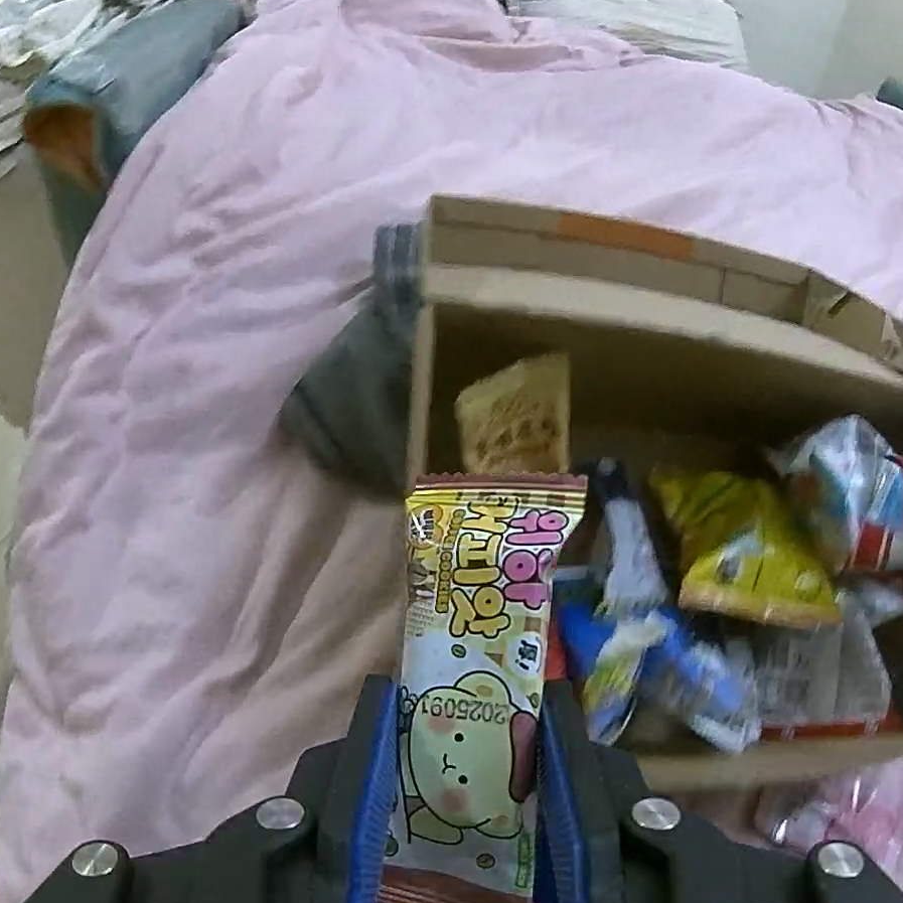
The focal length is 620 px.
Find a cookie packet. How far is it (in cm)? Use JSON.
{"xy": [485, 545], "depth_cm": 11.9}
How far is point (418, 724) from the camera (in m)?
0.111
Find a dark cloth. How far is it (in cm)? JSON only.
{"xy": [345, 409], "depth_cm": 34.7}
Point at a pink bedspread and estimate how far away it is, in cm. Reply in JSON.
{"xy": [205, 599], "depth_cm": 31.0}
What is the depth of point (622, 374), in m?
0.282
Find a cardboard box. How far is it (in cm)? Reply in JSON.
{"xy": [703, 349], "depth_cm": 25.1}
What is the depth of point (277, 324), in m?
0.399
